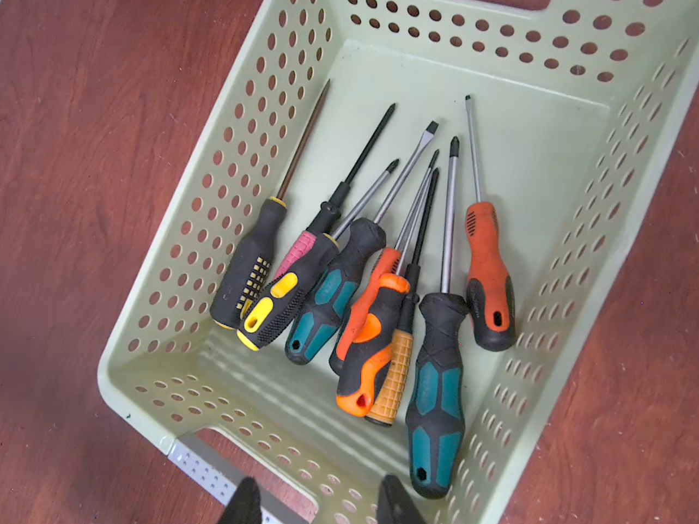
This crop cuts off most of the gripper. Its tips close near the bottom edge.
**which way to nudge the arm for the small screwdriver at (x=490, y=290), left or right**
right

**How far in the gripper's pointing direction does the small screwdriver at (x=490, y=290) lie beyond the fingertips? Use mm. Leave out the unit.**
129

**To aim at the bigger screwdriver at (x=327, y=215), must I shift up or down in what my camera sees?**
up

